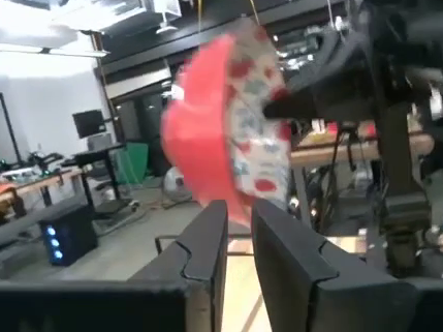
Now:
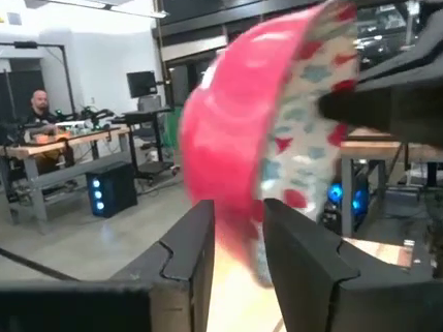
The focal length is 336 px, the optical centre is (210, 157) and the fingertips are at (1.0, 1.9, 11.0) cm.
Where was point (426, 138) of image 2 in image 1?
[345, 116]
